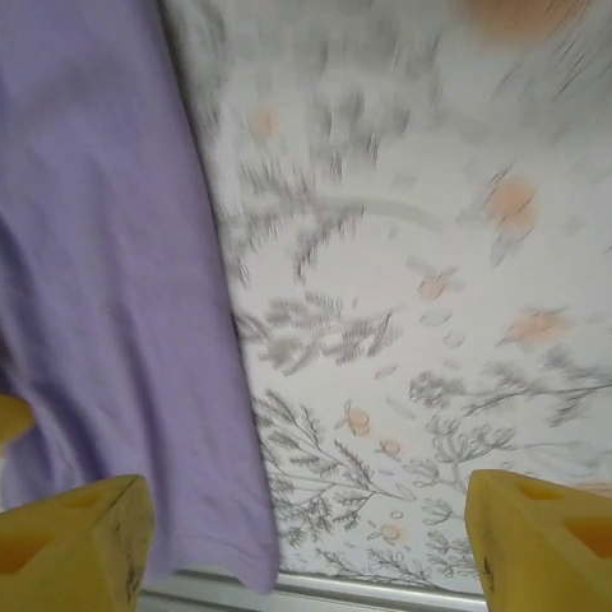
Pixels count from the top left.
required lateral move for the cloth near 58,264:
left
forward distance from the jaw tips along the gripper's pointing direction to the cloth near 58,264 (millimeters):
178
